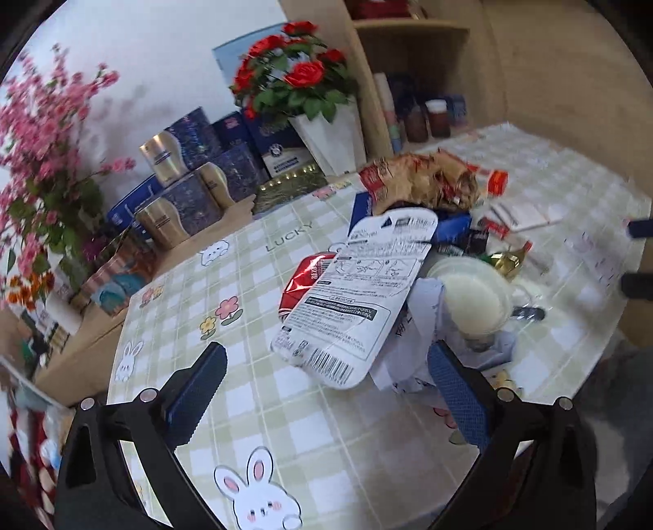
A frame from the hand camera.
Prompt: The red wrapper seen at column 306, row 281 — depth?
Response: The depth is 26.8 cm.

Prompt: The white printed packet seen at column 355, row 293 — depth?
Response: The depth is 19.7 cm.

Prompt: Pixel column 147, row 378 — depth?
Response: The depth is 29.5 cm.

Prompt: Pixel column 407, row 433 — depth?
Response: The depth is 16.6 cm.

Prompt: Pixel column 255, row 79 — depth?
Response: The depth is 39.2 cm.

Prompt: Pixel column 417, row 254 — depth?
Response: The depth is 18.3 cm.

